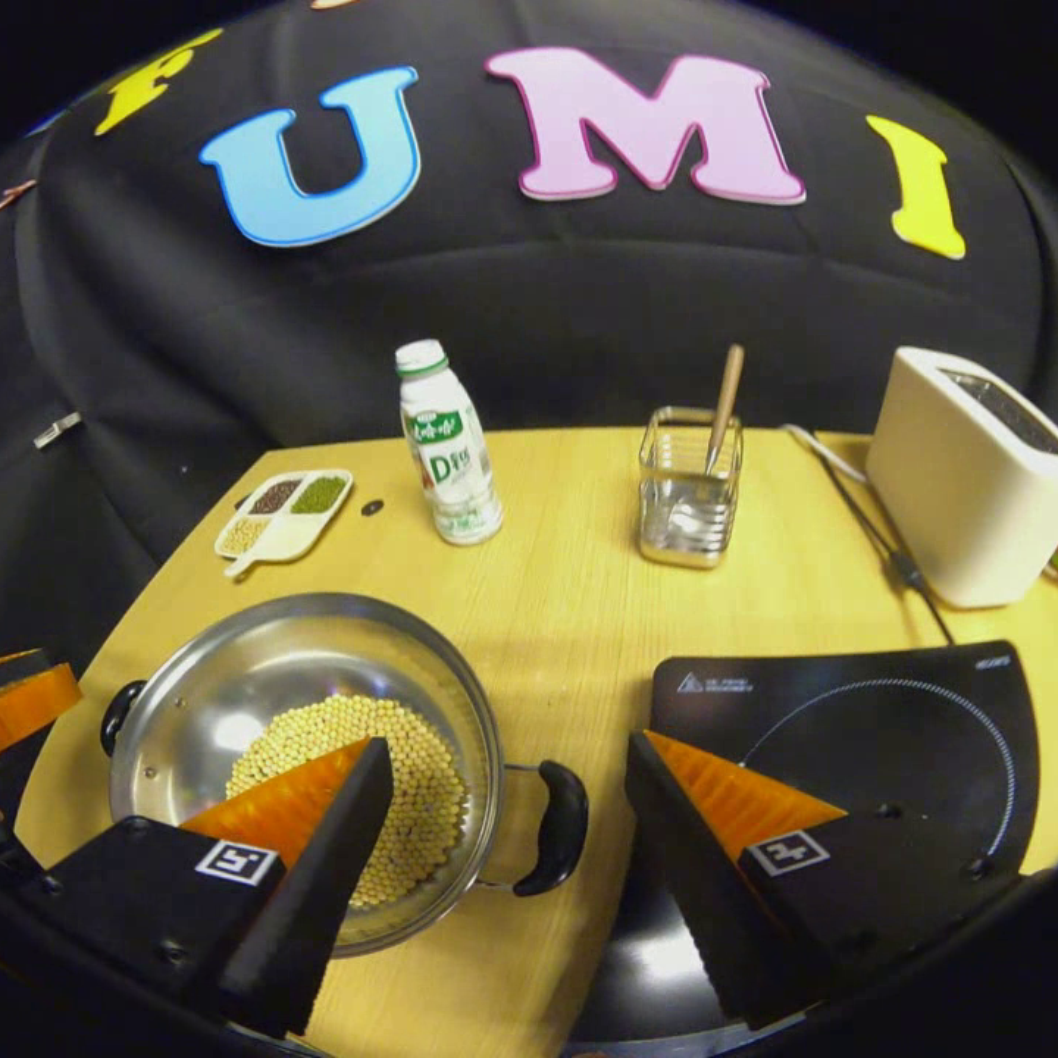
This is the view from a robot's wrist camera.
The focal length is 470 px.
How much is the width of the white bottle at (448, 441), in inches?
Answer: Probably around 2.4 in.
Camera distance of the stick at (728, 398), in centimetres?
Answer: Close to 35.8 cm.
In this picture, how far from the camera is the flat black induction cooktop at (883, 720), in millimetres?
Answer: I'd estimate 186 mm.
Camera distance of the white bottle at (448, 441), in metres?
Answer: Close to 0.375 m.
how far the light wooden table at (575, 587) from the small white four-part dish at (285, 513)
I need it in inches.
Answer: Roughly 14.1 in in a straight line.
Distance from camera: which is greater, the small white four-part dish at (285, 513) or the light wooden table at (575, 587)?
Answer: The more distant is the small white four-part dish.
